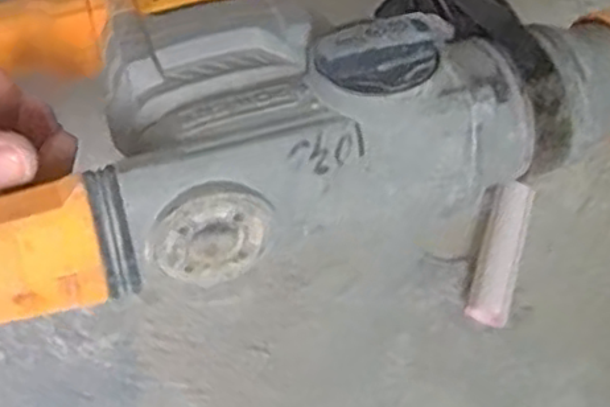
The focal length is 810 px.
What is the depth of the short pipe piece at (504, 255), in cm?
43.2
